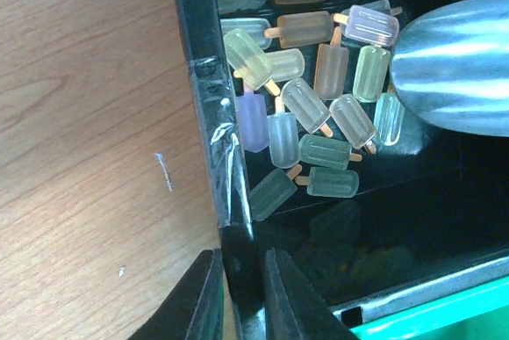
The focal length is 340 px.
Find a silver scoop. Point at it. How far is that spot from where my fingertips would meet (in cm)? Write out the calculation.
Where the fingertips would meet: pixel (245, 271), depth ≈ 9.5 cm
Silver scoop: pixel (459, 67), depth ≈ 13.7 cm
Forward = object depth - fingertip depth = 13.7 - 9.5 = 4.2 cm
Right of the fingertips ≈ 8.7 cm
Down from the fingertips ≈ -6.7 cm
Straight-line distance = sqrt(forward^2 + right^2 + down^2) = sqrt(4.2^2 + 8.7^2 + (-6.7)^2) = 11.8 cm
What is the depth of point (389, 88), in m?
0.176
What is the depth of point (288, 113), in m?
0.165
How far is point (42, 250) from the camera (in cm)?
15.4
